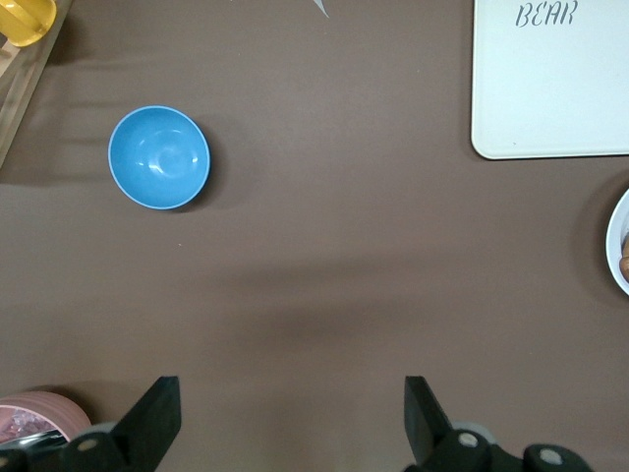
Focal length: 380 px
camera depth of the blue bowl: 537 mm.
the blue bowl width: 136 mm.
